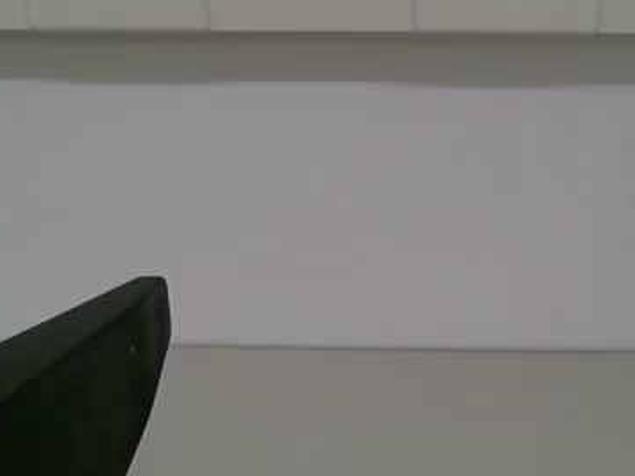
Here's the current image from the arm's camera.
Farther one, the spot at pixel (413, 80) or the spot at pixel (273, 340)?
spot at pixel (273, 340)
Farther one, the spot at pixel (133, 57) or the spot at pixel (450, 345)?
spot at pixel (450, 345)
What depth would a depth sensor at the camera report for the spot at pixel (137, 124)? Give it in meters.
0.569
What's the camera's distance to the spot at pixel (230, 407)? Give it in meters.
0.586
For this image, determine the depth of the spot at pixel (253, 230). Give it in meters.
0.604
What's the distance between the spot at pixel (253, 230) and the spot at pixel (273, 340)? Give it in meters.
0.113
